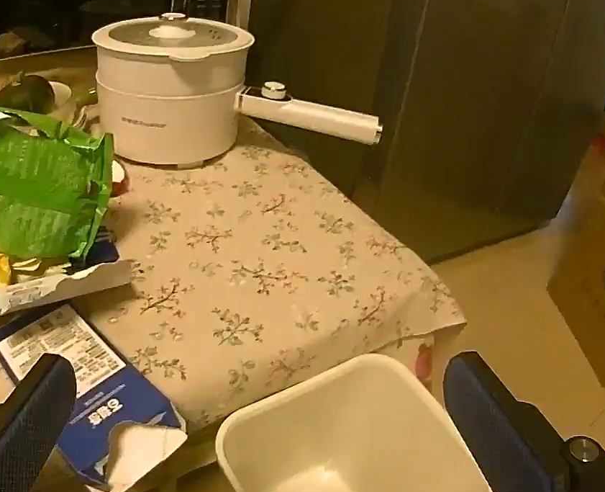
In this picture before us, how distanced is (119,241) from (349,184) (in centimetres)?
46.7

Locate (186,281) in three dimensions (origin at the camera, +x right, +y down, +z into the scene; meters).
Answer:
(-0.117, 0.036, 0.439)

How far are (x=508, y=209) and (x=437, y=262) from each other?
9.47 inches

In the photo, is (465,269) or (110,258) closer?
(110,258)

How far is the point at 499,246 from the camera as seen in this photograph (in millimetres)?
1156

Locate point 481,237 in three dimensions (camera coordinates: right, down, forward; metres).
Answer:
(0.450, -0.019, 1.050)

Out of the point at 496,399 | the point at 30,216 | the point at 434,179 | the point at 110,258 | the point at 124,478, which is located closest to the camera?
the point at 496,399

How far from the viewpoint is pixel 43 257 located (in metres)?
0.394

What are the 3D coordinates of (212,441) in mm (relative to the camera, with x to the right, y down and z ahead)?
(-85, 195, 403)

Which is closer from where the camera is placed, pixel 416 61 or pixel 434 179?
pixel 416 61

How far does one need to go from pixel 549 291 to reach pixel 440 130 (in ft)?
1.967

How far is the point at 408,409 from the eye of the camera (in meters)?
0.455

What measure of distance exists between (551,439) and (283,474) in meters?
0.546

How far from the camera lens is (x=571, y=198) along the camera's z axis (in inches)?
59.71

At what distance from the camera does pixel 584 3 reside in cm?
71.4

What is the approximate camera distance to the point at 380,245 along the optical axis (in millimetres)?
540

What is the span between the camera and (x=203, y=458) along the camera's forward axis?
1.351 ft

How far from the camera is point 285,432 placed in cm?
45.9

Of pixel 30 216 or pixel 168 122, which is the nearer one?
pixel 30 216

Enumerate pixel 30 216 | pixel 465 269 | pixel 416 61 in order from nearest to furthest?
pixel 30 216
pixel 416 61
pixel 465 269

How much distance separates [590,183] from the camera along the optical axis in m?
1.708

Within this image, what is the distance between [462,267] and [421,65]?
586 mm

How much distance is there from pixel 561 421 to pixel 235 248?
0.732 m
